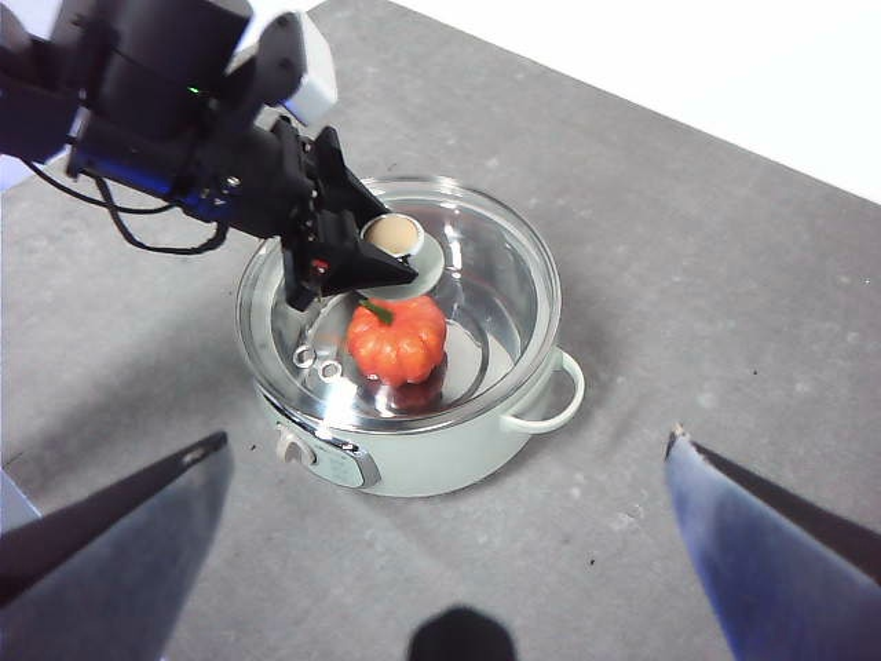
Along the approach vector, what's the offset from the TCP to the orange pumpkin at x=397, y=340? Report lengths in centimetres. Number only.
33.0
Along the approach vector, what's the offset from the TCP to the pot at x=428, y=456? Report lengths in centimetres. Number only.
25.4
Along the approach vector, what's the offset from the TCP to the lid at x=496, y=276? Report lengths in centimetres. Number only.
40.1
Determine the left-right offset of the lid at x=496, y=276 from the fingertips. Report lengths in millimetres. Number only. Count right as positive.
+40
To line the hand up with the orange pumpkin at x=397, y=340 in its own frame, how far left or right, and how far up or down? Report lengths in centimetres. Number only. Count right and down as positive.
[-4.1, +11.1]
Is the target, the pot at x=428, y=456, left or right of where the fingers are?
left
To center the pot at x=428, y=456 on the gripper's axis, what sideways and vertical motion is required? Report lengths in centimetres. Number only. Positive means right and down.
[-1.5, +16.7]
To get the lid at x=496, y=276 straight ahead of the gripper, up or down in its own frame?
down
